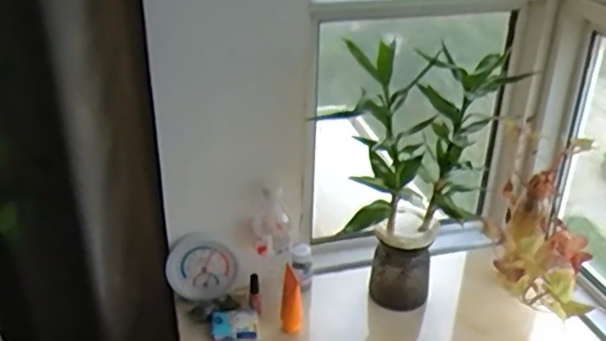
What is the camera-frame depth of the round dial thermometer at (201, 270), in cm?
106.6
